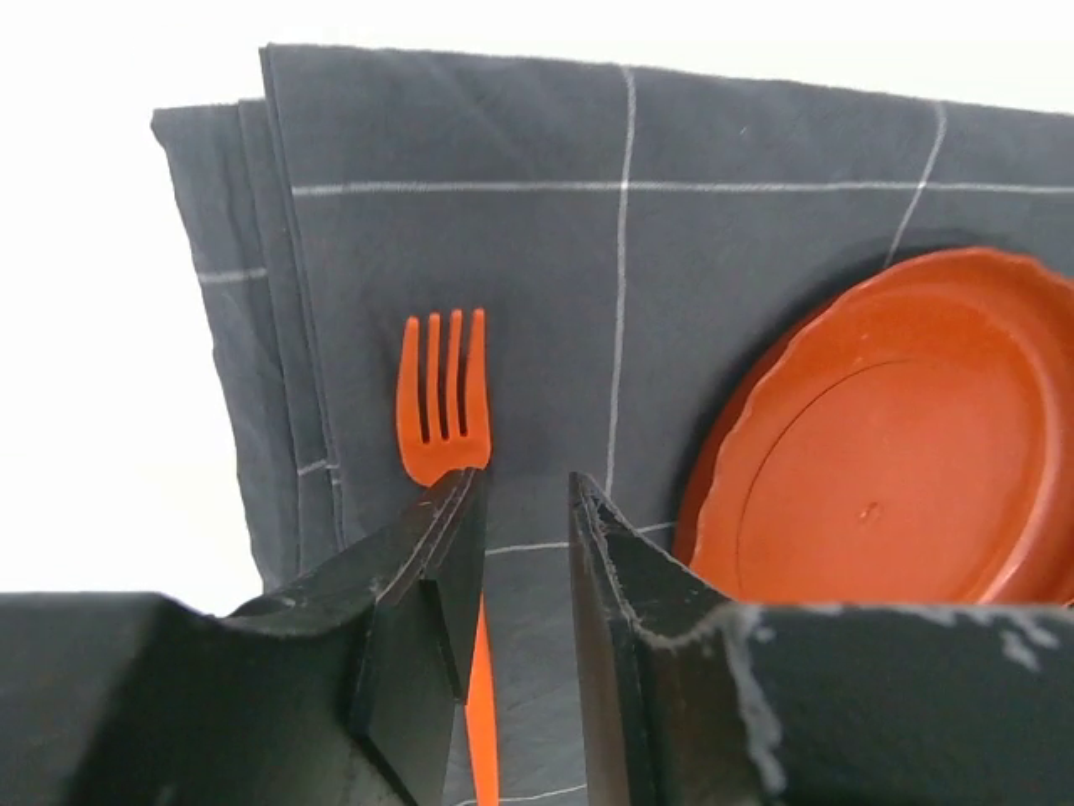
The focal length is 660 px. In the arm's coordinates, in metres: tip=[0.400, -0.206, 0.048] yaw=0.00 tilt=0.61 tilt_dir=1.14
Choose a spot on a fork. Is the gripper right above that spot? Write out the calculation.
Fork: pixel (438, 445)
Spot straight below the gripper: (502, 442)
Offset right in the image ≈ -0.017 m
Offset up in the image ≈ 0.002 m
Image right, in the arm's axes = (cos(yaw), sin(yaw)) = (cos(0.00), sin(0.00)) = (1.000, 0.000)
Image up, in the arm's axes = (-sin(yaw), cos(yaw)) = (0.000, 1.000)
Move = offset right × image right + offset up × image up = -0.017 × (1.000, 0.000) + 0.002 × (0.000, 1.000) = (-0.017, 0.002) m
Goal = tip + move = (0.400, -0.206) + (-0.017, 0.002) = (0.383, -0.204) m
Length of the move = √((-0.017)² + 0.002²) = 0.017 m
Lined up (within 0.02 m)? 0.017 < 0.02, so yes
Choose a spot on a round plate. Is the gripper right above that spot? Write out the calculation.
Round plate: pixel (893, 465)
Spot straight below the gripper: (502, 442)
Offset right in the image ≈ 0.132 m
Offset up in the image ≈ -0.025 m
Image right, in the arm's axes = (cos(yaw), sin(yaw)) = (cos(0.00), sin(0.00)) = (1.000, 0.000)
Image up, in the arm's axes = (-sin(yaw), cos(yaw)) = (0.000, 1.000)
Move = offset right × image right + offset up × image up = 0.132 × (1.000, 0.000) + (-0.025) × (0.000, 1.000) = (0.132, -0.025) m
Goal = tip + move = (0.400, -0.206) + (0.132, -0.025) = (0.532, -0.231) m
Length of the move = √(0.132² + (-0.025)²) = 0.134 m
Lined up (within 0.02 m)? 0.134 ≥ 0.02, so no
